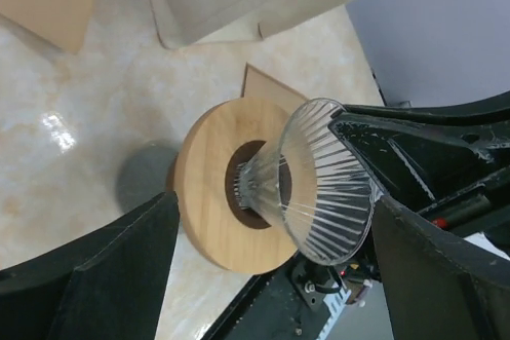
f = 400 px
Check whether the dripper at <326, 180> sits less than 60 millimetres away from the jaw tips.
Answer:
no
